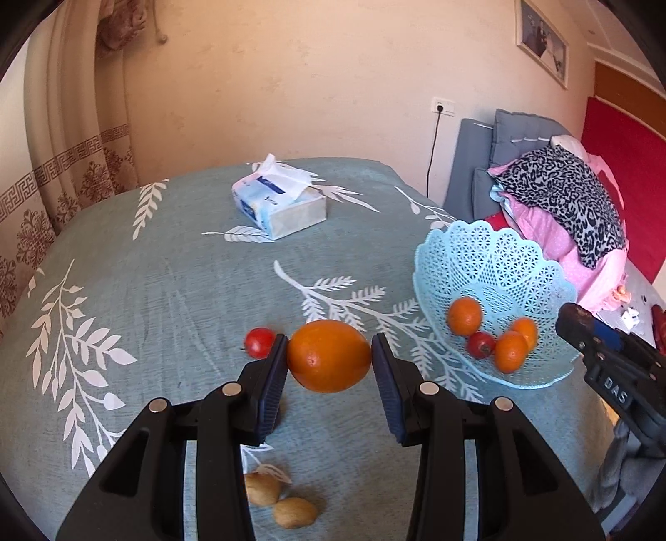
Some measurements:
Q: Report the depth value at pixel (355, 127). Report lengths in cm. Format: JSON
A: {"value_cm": 106.3}
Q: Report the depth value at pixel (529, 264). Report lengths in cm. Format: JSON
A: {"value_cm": 25.9}
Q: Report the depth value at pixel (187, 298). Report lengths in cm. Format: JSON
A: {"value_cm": 24.9}
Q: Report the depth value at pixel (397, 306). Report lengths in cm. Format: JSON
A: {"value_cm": 26.5}
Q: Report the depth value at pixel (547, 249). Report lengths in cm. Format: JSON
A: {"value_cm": 91.0}
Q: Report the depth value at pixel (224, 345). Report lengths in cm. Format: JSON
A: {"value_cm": 21.6}
